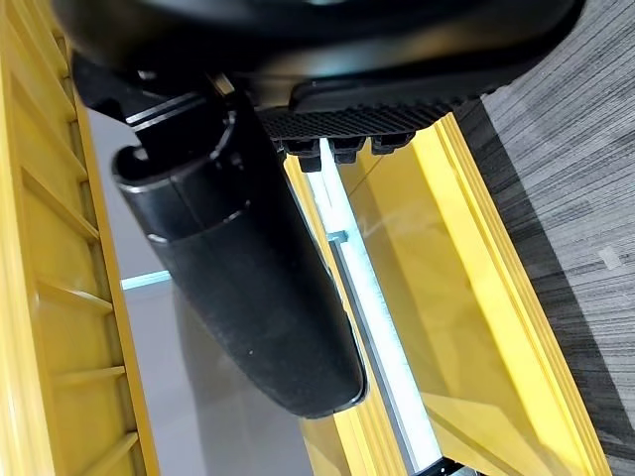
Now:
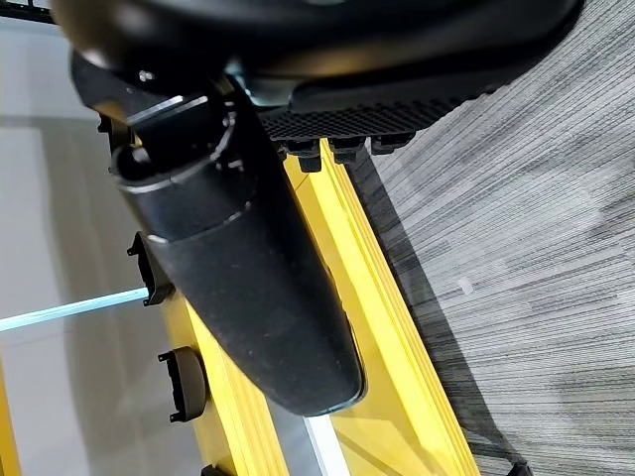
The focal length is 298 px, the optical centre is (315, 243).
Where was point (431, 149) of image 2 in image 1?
[571, 83]
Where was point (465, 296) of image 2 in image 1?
[608, 270]
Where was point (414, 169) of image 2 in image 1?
[544, 111]
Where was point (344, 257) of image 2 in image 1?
[448, 222]
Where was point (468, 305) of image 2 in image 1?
[611, 282]
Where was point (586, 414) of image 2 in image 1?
out of view
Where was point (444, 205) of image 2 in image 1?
[586, 156]
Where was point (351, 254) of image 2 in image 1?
[458, 219]
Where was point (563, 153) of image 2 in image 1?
out of view
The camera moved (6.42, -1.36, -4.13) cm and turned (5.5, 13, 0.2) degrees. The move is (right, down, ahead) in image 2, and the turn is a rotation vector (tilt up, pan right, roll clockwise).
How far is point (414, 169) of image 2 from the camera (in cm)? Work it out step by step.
Match in image 1: (544, 111)
Lens distortion: small
Corrected for the turn = (544, 111) rotated by (-5.5, -13, -0.2) degrees = (445, 158)
Shift in x = 445 − 414 = 31 px
Pixels from centre = 445 − 315 = 130 px
Depth = (focal length × move right − pixels from centre × move ahead) ÷ shift = (298 × 6.42 − 130 × (-4.13)) ÷ 31 = (1913.16 − (-536.9)) ÷ 31 = 2450.06 ÷ 31 = 79.0 cm
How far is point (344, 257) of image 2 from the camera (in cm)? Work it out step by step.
Match in image 1: (448, 222)
Lens distortion: small
Corrected for the turn = (448, 222) rotated by (-5.5, -13, -0.2) degrees = (373, 251)
Shift in x = 373 − 344 = 29 px
Pixels from centre = 373 − 315 = 58 px
Depth = (focal length × move right − pixels from centre × move ahead) ÷ shift = (298 × 6.42 − 58 × (-4.13)) ÷ 29 = (1913.16 − (-239.54)) ÷ 29 = 2152.7 ÷ 29 = 74.2 cm
